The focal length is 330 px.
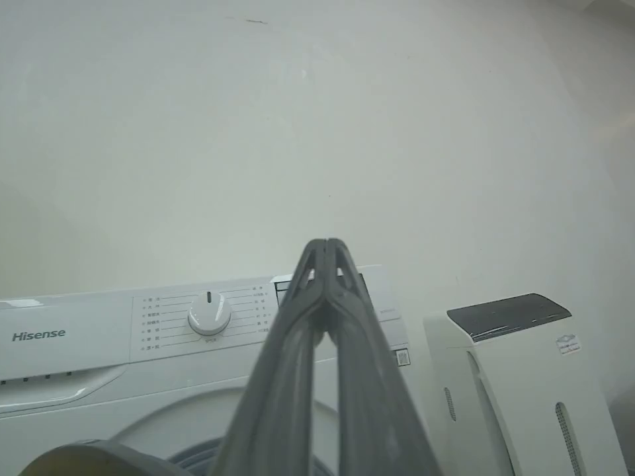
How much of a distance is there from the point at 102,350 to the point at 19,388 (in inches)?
3.87

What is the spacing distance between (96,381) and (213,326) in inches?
6.04

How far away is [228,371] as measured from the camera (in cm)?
44.6

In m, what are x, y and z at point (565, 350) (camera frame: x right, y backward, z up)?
(0.646, -0.806, -0.296)

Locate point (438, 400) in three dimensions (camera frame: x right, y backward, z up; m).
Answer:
(0.349, -0.929, -0.474)

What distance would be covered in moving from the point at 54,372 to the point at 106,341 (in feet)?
0.212

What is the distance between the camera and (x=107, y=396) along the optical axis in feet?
1.337

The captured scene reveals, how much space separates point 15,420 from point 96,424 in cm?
9.1

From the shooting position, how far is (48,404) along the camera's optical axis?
0.391 meters

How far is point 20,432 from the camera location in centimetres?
37.5

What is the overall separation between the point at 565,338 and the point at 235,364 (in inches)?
33.80

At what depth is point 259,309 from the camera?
1.592ft

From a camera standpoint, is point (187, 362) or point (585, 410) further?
point (585, 410)

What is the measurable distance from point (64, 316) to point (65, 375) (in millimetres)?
75

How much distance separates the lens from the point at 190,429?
0.412 meters

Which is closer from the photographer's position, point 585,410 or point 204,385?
point 204,385

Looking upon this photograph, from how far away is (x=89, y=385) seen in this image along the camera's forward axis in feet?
1.336

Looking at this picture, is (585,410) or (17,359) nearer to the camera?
(17,359)

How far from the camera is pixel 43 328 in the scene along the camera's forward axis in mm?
418

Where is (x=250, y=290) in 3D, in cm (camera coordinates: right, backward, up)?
(-10.2, -49.4, -8.0)

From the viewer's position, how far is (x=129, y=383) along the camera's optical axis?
0.417m
